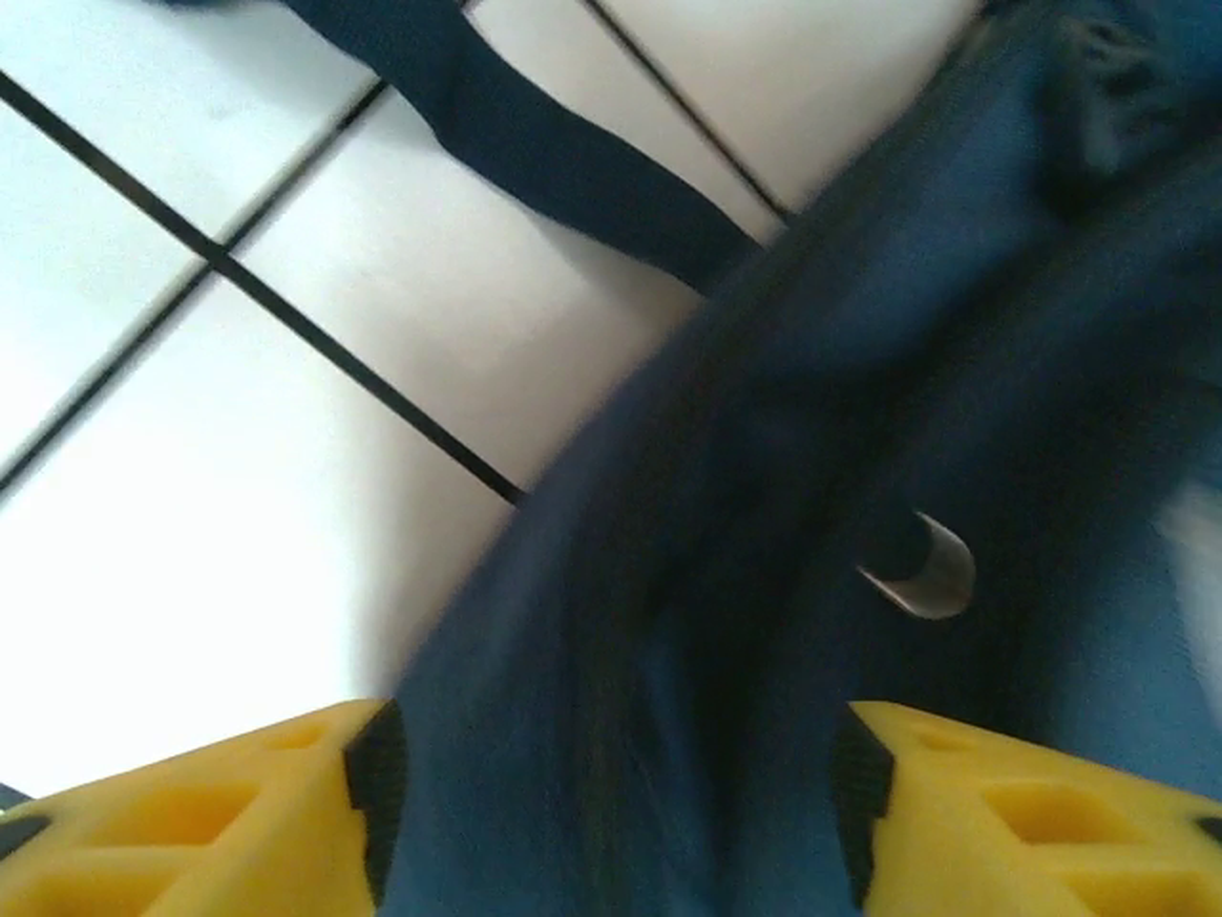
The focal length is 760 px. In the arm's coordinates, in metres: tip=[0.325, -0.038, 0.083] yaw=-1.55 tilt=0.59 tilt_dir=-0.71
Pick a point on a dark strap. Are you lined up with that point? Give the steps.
Dark strap: at (569, 170)
Spot straight below the gripper: (476, 615)
Error right in the image ≈ 0.023 m
Error up in the image ≈ 0.098 m
Image right, in the arm's axes = (cos(yaw), sin(yaw)) = (cos(-1.55), sin(-1.55)) = (0.021, -1.000)
Image up, in the arm's axes = (-sin(yaw), cos(yaw)) = (1.000, 0.021)
Move = error right × image right + error up × image up = 0.023 × (0.021, -1.000) + 0.098 × (1.000, 0.021) = (0.098, -0.021) m
New position = tip + move = (0.325, -0.038) + (0.098, -0.021) = (0.423, -0.059) m
Length of the move = √(0.098² + (-0.021)²) = 0.100 m
Lined up (within 0.02 m)? 0.100 ≥ 0.02, so no
